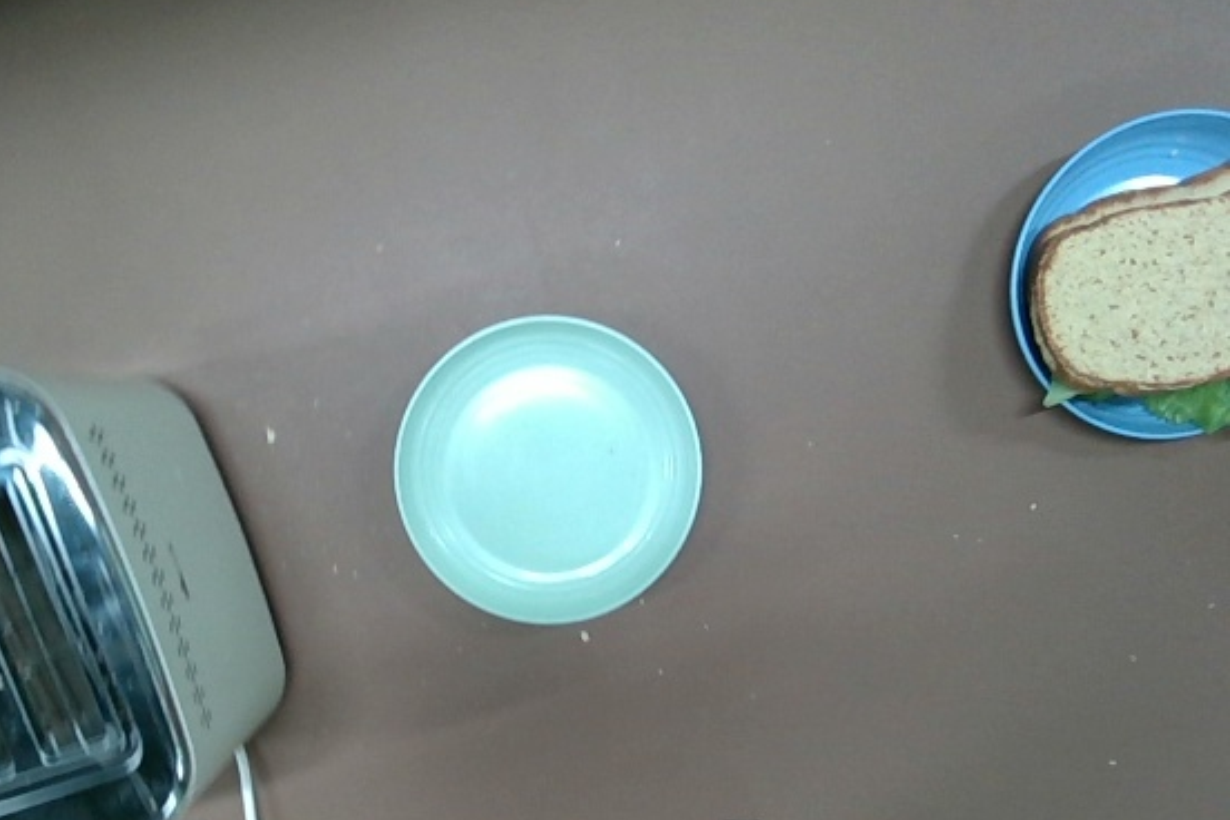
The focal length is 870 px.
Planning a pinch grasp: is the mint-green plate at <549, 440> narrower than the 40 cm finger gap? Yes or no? Yes
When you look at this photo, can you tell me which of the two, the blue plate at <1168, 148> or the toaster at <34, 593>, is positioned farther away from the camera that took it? The blue plate is more distant.
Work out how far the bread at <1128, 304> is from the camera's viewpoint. The bread at <1128, 304> sits about 51.9 cm away.
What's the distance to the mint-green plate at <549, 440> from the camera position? About 57.3 cm.
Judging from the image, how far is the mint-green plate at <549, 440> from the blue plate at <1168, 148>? Around 43.3 cm, point to point.
